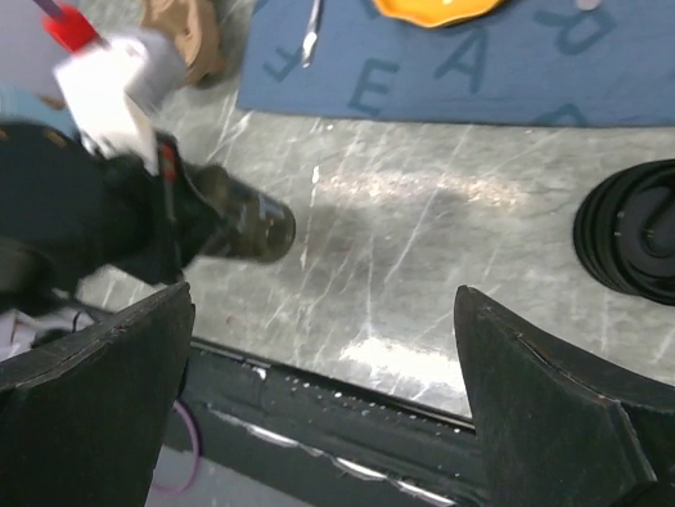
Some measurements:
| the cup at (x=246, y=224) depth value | 17 inches |
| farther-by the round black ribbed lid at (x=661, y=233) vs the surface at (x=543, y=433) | 9 inches |
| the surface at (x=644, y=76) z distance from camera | 15 inches |
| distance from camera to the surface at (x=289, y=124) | 22 inches |
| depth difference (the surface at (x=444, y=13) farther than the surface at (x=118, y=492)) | 14 inches |
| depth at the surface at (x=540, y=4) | 17 inches |
